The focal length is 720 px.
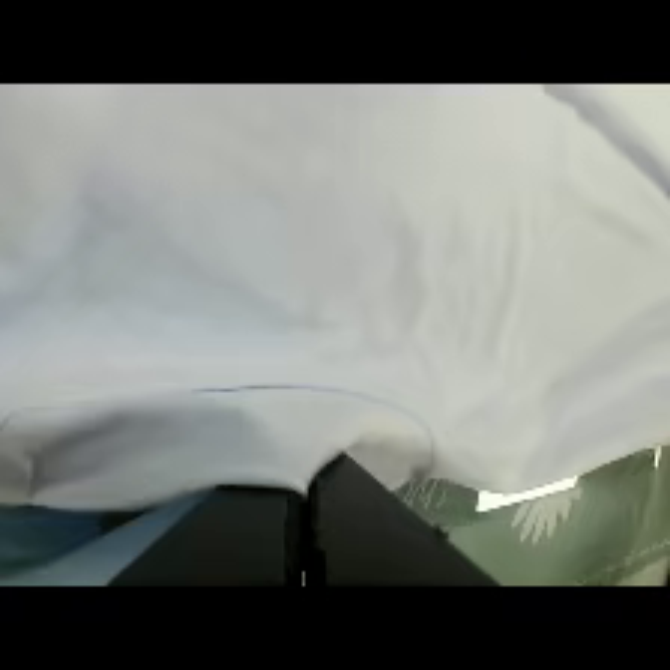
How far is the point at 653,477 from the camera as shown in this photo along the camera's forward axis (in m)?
0.602

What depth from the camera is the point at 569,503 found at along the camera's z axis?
496 millimetres

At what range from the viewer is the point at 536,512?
1.515 feet

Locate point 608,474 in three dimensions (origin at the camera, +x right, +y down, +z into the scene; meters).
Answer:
(0.219, 0.094, 0.532)

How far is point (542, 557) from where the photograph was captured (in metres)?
0.485

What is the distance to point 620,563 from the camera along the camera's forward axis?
60.0cm

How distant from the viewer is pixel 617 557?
0.592m

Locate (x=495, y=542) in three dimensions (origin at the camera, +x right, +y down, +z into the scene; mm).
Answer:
(109, 117, 429)

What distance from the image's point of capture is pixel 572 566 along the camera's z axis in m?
0.526

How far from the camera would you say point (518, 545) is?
17.90 inches

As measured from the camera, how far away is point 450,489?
37.7 cm
